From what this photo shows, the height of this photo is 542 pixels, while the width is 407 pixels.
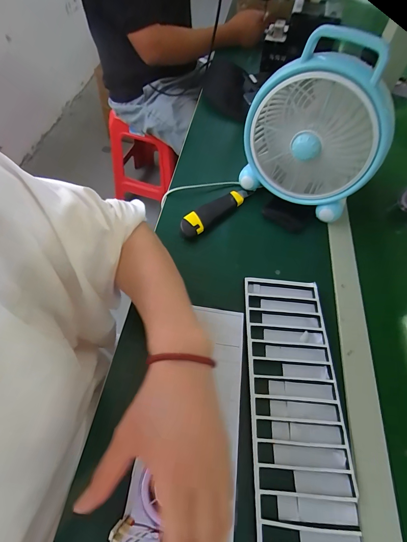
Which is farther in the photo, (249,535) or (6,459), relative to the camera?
(249,535)

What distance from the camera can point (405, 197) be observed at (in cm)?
57.0

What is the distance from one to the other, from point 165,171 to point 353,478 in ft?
4.103

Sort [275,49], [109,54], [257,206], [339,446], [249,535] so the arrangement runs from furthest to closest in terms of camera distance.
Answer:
[109,54] → [275,49] → [257,206] → [339,446] → [249,535]

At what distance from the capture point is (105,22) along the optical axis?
0.889 m

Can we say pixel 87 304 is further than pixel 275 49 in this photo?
No

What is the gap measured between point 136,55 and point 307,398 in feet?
3.365

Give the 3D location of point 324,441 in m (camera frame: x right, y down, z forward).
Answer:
(0.138, 0.196, 0.339)

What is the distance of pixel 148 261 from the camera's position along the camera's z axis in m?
0.345

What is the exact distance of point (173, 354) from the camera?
0.257m

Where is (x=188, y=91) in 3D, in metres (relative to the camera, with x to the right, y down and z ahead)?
(-0.051, -0.615, 1.012)

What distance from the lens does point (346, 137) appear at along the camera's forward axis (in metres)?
0.429

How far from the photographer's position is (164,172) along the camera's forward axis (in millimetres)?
1334

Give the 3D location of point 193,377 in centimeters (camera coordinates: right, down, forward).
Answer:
(-0.9, 9.2, 25.4)

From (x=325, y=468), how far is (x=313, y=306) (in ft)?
0.656

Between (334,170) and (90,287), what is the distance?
42.5 cm

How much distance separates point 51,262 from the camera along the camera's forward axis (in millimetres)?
277

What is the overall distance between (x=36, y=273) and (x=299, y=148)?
0.386 metres

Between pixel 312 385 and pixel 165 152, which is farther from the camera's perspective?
pixel 165 152

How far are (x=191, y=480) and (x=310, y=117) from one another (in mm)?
496

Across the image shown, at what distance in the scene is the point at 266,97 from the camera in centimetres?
43.4

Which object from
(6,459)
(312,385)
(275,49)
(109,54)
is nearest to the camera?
(6,459)

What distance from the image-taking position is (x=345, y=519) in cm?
30.0
